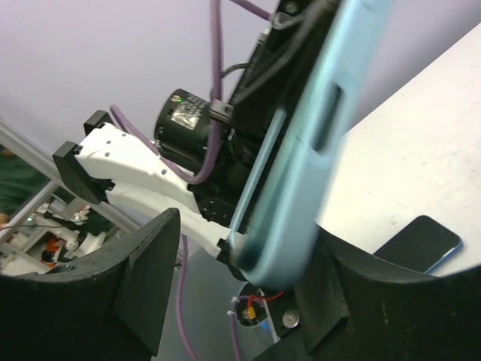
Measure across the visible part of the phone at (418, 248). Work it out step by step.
Physical size ≈ 6.7 cm
Opposite edges: (403, 229), (435, 268)
Apparent size = sqrt((435 - 403)^2 + (268 - 229)^2) = 50 px
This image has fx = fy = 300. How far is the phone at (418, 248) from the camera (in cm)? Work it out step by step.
Depth = focal length * physical size / apparent size = 300 * 6.7 / 50 = 40.2 cm
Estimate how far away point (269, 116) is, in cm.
15.7
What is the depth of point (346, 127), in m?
0.091
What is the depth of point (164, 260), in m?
0.118
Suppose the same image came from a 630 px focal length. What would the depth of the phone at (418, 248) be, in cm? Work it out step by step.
Depth = focal length * physical size / apparent size = 630 * 6.7 / 50 = 84.4 cm
